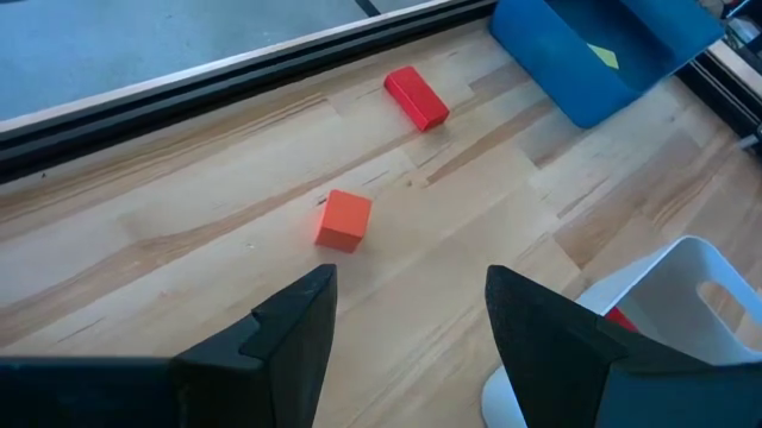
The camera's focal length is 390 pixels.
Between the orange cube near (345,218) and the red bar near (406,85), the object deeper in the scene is the red bar.
